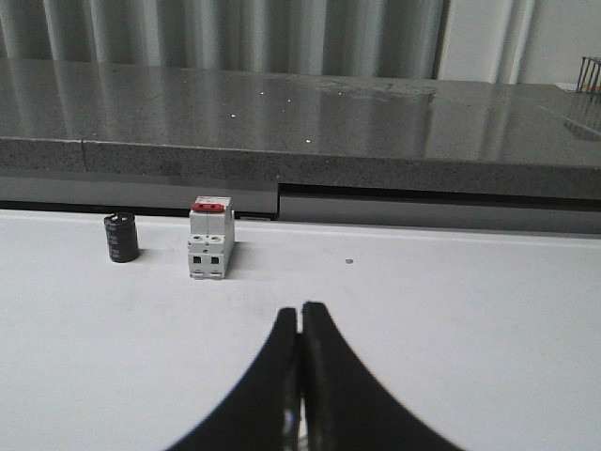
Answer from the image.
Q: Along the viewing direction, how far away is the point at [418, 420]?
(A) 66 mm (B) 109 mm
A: (A)
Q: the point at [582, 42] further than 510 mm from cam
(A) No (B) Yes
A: (B)
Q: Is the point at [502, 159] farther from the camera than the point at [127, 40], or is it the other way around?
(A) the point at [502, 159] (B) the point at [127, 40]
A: (B)
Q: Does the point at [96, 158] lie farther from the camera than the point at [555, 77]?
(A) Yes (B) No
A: (B)
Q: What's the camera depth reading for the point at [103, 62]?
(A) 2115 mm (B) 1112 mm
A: (B)
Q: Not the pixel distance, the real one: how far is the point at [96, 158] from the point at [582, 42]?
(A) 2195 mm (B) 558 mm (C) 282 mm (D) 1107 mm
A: (D)
